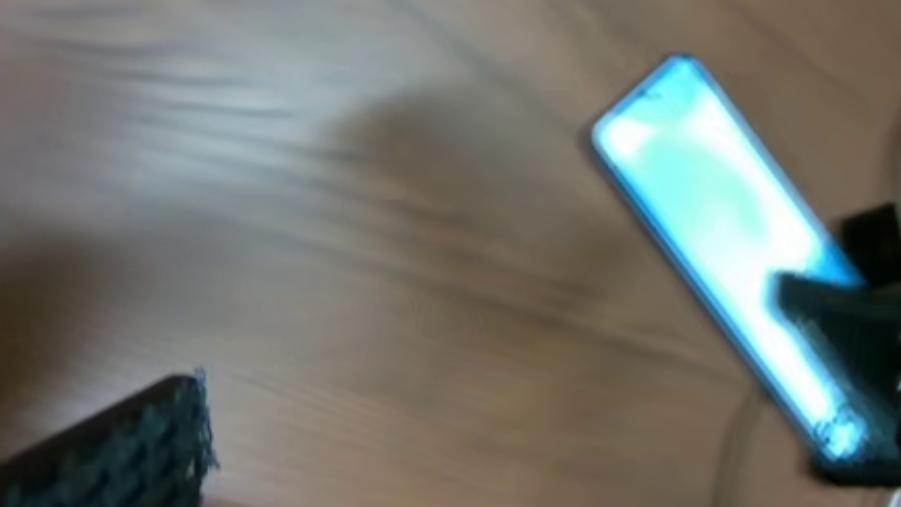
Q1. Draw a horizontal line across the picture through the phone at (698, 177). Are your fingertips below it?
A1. Yes.

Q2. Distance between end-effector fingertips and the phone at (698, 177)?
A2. My estimate: 17.6 centimeters.

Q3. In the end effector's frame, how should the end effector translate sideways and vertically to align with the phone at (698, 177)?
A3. The gripper should go 6.0 centimeters to the right and 4.1 centimeters down.

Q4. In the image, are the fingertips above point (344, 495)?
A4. Yes.

